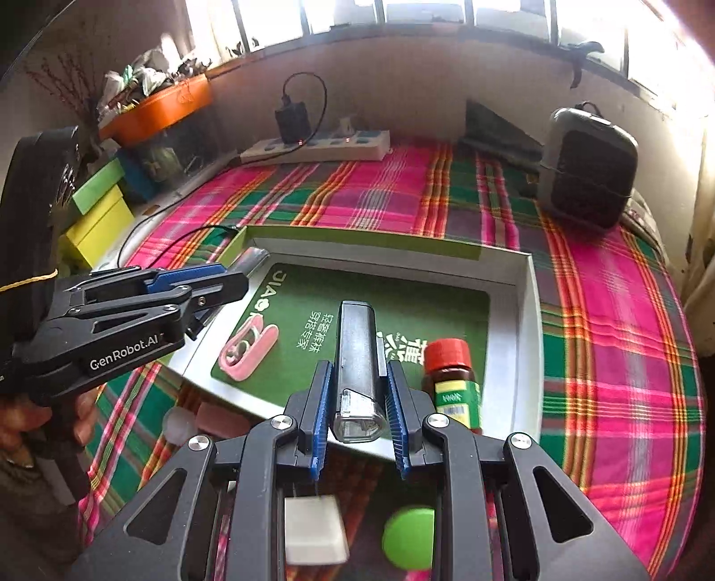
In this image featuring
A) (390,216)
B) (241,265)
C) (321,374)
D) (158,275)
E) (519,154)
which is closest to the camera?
(321,374)

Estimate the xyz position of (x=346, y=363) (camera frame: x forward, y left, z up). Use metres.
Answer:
(0.113, 0.004, -0.027)

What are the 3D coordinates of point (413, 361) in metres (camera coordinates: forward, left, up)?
(0.172, -0.037, -0.039)

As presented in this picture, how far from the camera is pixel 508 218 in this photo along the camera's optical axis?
25.3 cm

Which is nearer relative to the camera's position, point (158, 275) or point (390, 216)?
point (158, 275)

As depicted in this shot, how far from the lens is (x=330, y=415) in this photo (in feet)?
0.330

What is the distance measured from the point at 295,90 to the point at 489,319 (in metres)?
0.501

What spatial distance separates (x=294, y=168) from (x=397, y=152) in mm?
162

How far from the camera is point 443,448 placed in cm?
6.7

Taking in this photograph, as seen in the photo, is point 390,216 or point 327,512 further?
point 390,216

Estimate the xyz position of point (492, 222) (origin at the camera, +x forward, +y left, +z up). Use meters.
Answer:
(0.251, -0.140, 0.080)

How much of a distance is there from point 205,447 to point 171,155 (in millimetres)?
582

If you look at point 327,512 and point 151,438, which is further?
point 151,438

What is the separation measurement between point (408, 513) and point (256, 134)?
647 mm

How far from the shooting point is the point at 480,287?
19.7 centimetres

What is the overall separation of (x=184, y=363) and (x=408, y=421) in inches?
7.35

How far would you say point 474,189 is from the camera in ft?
0.964

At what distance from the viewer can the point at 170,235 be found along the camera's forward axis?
0.324 meters

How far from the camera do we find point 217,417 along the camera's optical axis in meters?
0.141

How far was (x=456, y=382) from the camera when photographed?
0.128m

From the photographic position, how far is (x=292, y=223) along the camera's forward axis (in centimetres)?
28.5

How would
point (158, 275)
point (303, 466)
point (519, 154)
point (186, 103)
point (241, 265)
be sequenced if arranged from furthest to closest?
point (186, 103) > point (519, 154) > point (241, 265) > point (158, 275) > point (303, 466)

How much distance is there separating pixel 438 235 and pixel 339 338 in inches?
6.62
